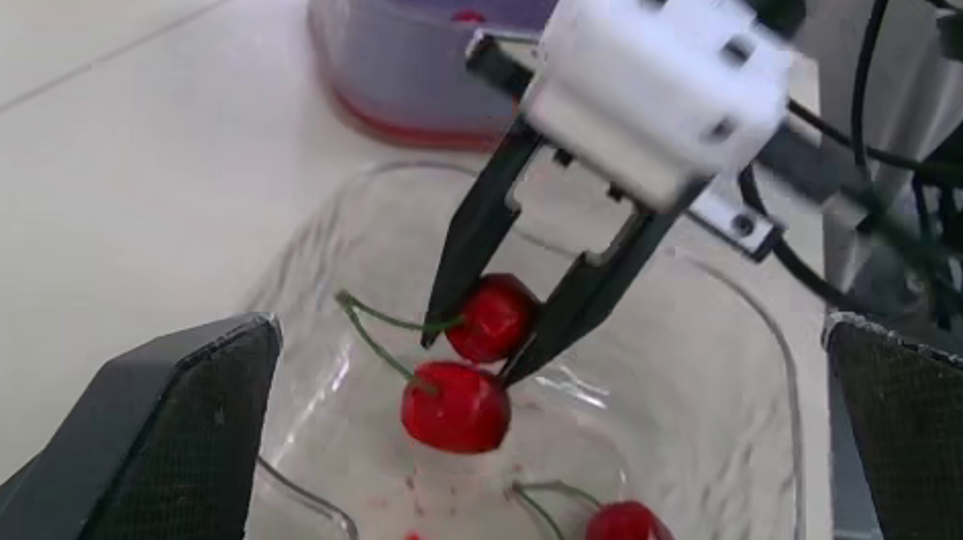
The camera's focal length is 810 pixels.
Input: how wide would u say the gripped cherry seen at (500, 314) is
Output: 2.1 centimetres
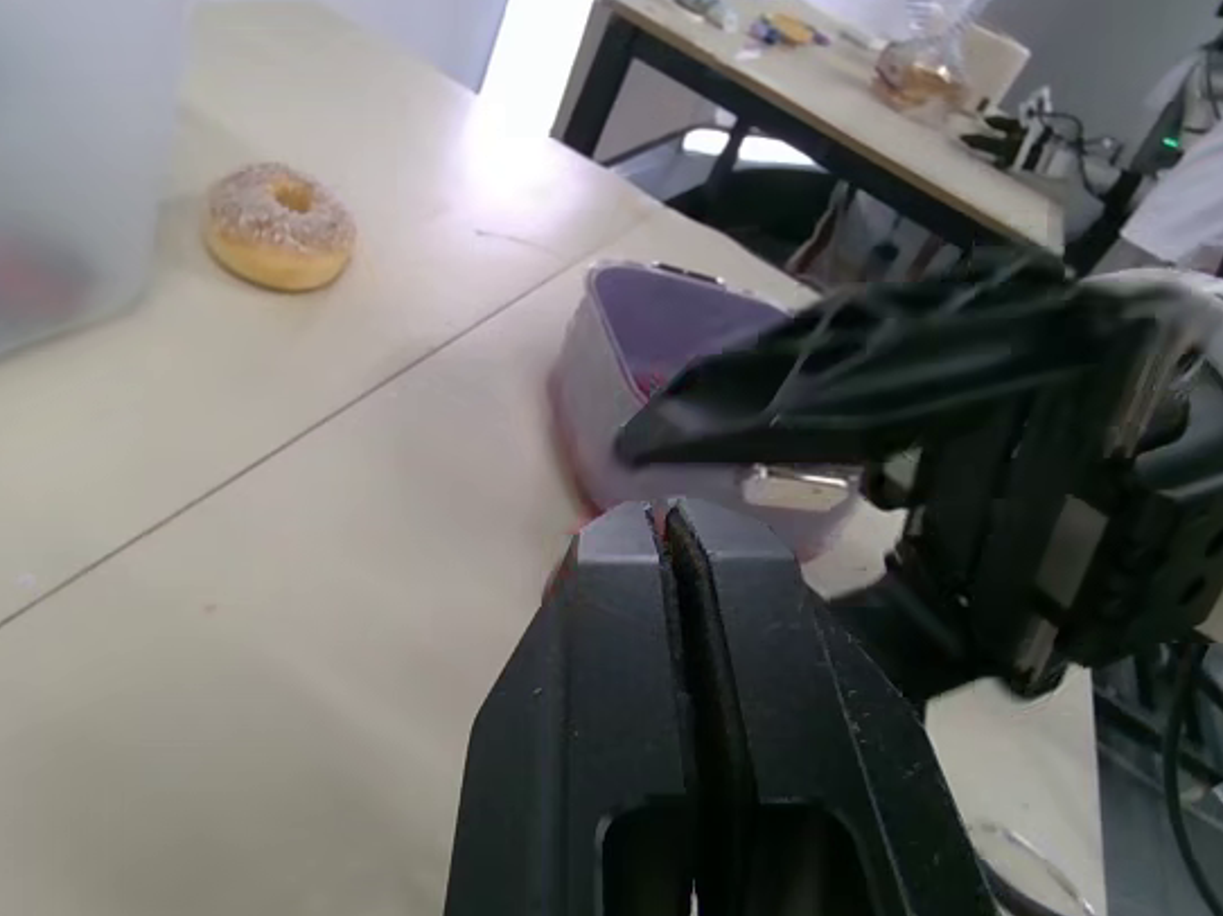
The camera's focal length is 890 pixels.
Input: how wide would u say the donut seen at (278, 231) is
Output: 7.2 centimetres
